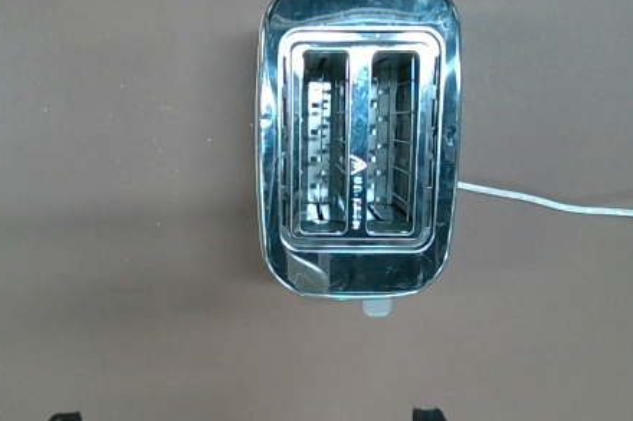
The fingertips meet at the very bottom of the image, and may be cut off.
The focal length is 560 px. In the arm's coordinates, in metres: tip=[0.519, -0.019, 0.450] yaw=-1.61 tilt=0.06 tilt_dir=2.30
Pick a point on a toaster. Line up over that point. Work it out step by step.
Toaster: pixel (357, 131)
Spot straight below the gripper: (284, 238)
Offset right in the image ≈ 0.057 m
Offset up in the image ≈ 0.081 m
Image right, in the arm's axes = (cos(yaw), sin(yaw)) = (cos(-1.61), sin(-1.61)) = (-0.039, -0.999)
Image up, in the arm's axes = (-sin(yaw), cos(yaw)) = (0.999, -0.039)
Move = offset right × image right + offset up × image up = 0.057 × (-0.039, -0.999) + 0.081 × (0.999, -0.039) = (0.079, -0.060) m
Goal = tip + move = (0.519, -0.019) + (0.079, -0.060) = (0.598, -0.079) m
Length of the move = √(0.079² + (-0.060)²) = 0.099 m
Lined up before moving (within 0.02 m)? 0.099 ≥ 0.02, so no
